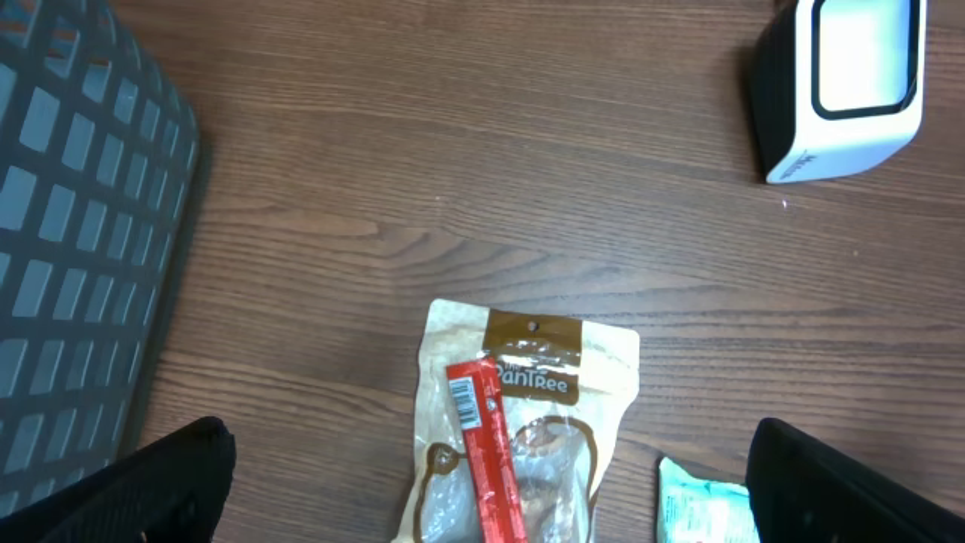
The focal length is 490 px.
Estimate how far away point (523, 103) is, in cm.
39.5
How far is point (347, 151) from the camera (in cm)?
38.6
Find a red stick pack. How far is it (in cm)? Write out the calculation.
Pixel: (474, 377)
Edges: (469, 457), (510, 449)
Apparent size = √((510 - 469)² + (457 - 449)²) = 42 px
Real size ≈ 2.7 cm
Depth = focal length · real size / apparent size = 490 · 2.7 / 42 = 31.5 cm
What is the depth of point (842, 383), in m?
0.360
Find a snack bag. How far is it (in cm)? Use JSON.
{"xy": [567, 359], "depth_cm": 34.2}
